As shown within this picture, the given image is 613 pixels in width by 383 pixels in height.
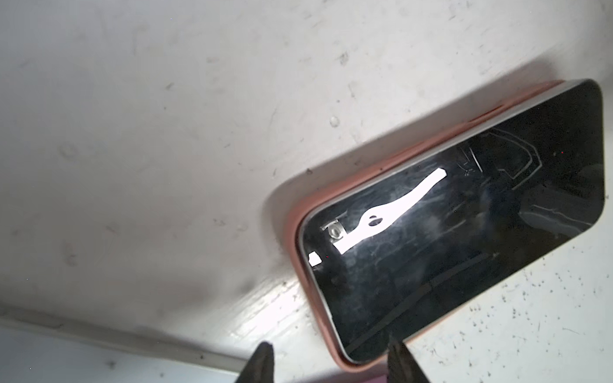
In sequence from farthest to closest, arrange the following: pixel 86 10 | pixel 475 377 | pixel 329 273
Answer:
1. pixel 475 377
2. pixel 329 273
3. pixel 86 10

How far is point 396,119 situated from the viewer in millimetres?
114

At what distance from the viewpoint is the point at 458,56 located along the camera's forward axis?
0.115m

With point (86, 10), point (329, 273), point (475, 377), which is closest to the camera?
point (86, 10)

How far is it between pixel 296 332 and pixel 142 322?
0.057m

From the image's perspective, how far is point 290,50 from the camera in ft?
0.326

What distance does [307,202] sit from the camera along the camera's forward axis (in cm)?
11.1

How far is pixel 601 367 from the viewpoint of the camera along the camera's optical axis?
0.648 feet

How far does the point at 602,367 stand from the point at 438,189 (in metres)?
0.218

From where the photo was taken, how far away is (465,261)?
0.409ft

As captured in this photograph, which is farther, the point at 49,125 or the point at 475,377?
the point at 475,377

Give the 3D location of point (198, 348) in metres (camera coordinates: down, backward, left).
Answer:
(0.055, -0.116, 0.040)

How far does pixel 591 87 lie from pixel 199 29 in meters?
0.157

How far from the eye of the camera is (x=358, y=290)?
0.115 meters

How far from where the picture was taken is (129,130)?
94 mm

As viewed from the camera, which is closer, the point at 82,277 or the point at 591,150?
the point at 82,277

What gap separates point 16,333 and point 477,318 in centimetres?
18.7

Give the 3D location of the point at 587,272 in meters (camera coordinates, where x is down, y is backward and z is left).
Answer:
(0.047, -0.170, -0.175)

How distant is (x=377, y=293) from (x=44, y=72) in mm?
125

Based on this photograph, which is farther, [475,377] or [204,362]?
[475,377]

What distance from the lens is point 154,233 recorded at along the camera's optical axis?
0.103 metres

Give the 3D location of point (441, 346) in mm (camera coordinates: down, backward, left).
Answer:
(75, -150, -71)

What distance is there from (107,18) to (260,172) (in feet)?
0.193
